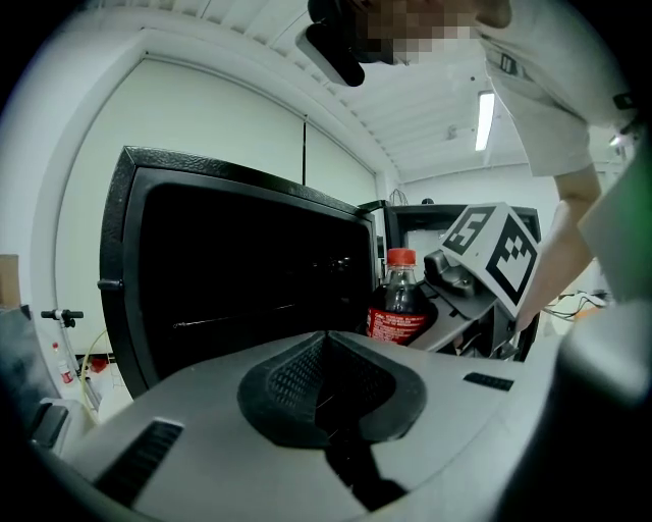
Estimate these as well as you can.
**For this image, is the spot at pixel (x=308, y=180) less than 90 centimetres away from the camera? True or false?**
False

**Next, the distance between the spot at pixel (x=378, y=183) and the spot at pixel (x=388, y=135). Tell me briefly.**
About 78 centimetres, straight-line.

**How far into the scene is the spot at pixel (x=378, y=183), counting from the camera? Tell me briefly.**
235 centimetres, roughly.

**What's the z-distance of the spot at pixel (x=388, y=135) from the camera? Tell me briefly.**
Around 174 centimetres.

